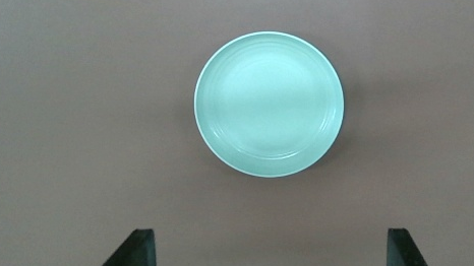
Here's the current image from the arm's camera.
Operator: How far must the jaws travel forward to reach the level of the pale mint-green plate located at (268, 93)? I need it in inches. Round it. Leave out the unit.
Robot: 15
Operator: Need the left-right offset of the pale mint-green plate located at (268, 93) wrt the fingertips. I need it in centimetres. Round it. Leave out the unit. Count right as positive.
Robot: -3
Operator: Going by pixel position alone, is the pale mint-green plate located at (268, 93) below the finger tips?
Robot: no
